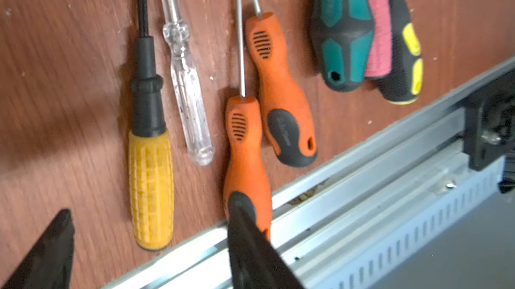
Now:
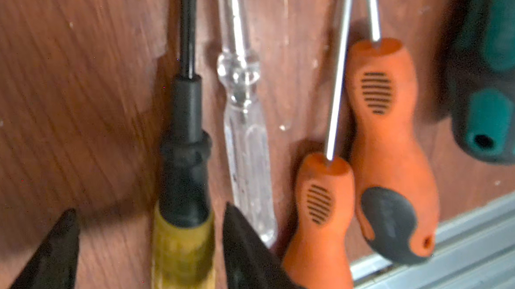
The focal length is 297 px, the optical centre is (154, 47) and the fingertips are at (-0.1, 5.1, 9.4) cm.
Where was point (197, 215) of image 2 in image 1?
[157, 128]
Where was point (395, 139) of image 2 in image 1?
[278, 74]
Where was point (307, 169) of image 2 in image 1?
[230, 105]
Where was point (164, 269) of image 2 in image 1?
[137, 167]
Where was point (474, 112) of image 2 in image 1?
[326, 57]
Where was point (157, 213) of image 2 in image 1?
[130, 134]
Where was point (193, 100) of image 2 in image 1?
[148, 50]
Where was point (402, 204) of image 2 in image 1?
[288, 118]
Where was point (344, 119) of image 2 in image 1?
[250, 70]
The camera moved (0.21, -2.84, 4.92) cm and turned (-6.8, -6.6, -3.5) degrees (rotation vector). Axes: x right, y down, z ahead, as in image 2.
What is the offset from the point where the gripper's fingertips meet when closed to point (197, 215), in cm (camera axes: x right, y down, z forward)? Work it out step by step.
Same point in image 1: (157, 128)
Lens distortion: small
Without the rotation = (157, 128) rotated by (6.8, 6.6, 3.5) degrees = (187, 93)
Shift in y = 93 − 215 = -122 px
Pixels from centre = 93 − 47 = 46 px
Depth = (focal length × move down − pixels from centre × move ahead) ÷ shift = (297 × (-2.84) − 46 × 4.92) ÷ (-122) = (-843.48 − 226.32) ÷ (-122) = -1069.8 ÷ (-122) = 8.8 cm
Right of the camera ≈ 1.3 cm
Down from the camera ≈ 4.7 cm
Offset = (right, down, depth) − fingertips = (1.3, 4.7, 8.8) − (-0.1, 5.1, 9.4) = (1.4, -0.4, -0.6) cm
Between the fingers? yes
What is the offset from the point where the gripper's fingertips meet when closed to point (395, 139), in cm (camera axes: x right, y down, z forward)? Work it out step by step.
Same point in image 1: (278, 74)
Lens distortion: small
Without the rotation = (278, 74) rotated by (6.8, 6.6, 3.5) degrees = (319, 48)
Shift in y = 48 − 139 = -91 px
Pixels from centre = 48 − 47 = 1 px
Depth = (focal length × move down − pixels from centre × move ahead) ÷ shift = (297 × (-2.84) − 1 × 4.92) ÷ (-91) = (-843.48 − 4.92) ÷ (-91) = -848.4 ÷ (-91) = 9.3 cm
Right of the camera ≈ 7.6 cm
Down from the camera ≈ 2.7 cm
Offset = (right, down, depth) − fingertips = (7.6, 2.7, 9.3) − (-0.1, 5.1, 9.4) = (7.7, -2.4, -0.1) cm
Between the fingers? no
